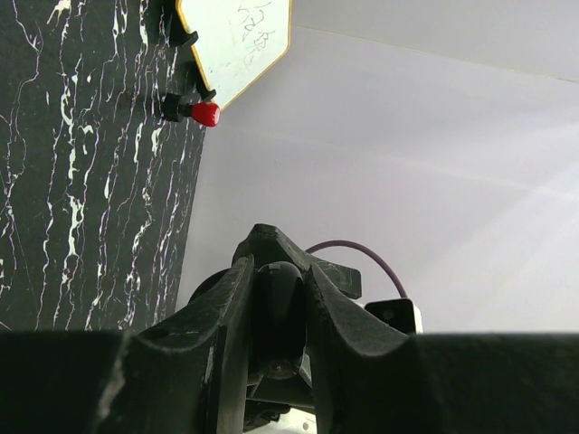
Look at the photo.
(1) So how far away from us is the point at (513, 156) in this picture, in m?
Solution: The camera is 0.762 m from the point at (513, 156).
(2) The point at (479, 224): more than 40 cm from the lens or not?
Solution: yes
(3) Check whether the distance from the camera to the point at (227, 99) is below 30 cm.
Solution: no
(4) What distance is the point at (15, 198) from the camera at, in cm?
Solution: The depth is 27.6 cm.
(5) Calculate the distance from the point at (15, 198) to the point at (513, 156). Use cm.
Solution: My estimate is 87.0 cm.
